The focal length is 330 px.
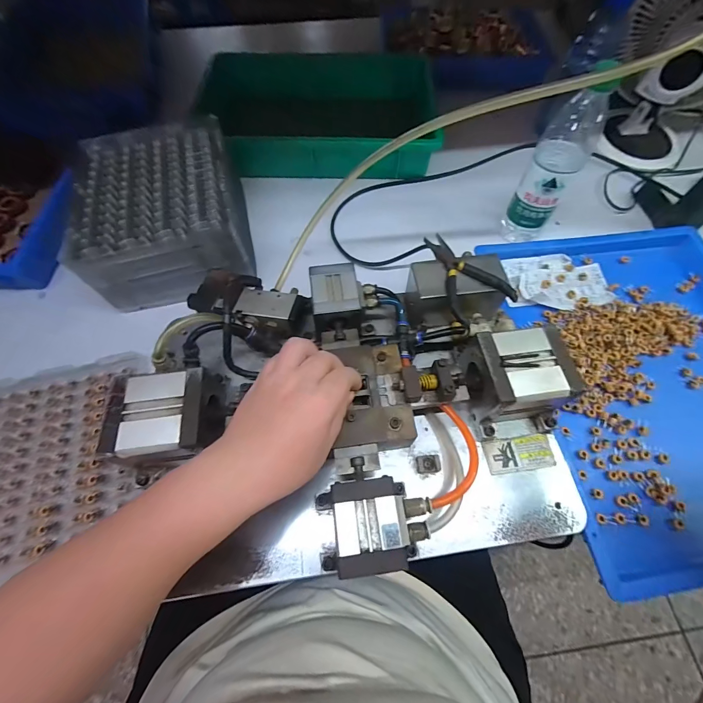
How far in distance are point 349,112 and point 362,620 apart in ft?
2.786

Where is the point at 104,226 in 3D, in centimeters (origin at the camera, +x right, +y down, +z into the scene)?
(-31.4, -15.9, 41.7)

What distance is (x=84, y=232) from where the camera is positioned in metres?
0.416

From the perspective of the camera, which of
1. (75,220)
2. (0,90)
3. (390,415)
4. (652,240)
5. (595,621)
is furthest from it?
(595,621)

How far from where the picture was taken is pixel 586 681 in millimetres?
816

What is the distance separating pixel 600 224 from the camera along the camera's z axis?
0.554 m

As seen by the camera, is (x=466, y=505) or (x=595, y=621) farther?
(x=595, y=621)

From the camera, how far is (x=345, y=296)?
35.5cm

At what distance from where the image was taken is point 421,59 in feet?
2.060

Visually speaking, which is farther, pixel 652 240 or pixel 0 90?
pixel 0 90

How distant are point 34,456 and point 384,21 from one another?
1.019m

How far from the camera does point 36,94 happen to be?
890mm

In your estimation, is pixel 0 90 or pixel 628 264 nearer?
pixel 628 264

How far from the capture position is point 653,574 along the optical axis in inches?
12.39

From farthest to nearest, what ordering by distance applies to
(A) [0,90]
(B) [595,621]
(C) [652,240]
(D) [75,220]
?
(B) [595,621], (A) [0,90], (C) [652,240], (D) [75,220]

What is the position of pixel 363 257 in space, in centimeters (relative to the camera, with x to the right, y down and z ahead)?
(1.8, -15.0, 52.0)

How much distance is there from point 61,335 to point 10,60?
2.699 ft

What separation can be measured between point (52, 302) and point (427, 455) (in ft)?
1.931

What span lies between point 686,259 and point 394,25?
756mm

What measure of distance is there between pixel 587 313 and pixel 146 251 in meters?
0.587

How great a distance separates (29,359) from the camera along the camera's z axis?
522mm

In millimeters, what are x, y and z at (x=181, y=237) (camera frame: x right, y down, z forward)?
(-210, -141, 406)

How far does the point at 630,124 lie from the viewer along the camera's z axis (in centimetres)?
63.5
